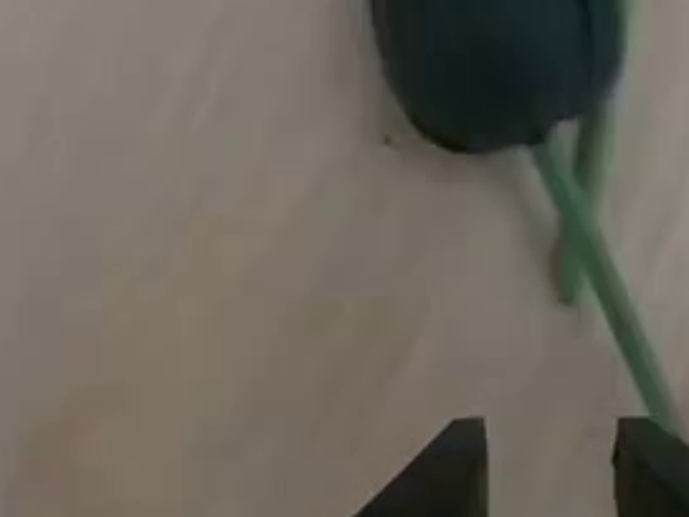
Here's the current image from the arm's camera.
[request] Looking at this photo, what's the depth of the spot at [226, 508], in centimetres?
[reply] 13 cm.
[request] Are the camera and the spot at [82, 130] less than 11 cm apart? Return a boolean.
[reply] False
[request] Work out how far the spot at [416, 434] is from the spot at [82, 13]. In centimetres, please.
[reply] 8 cm.
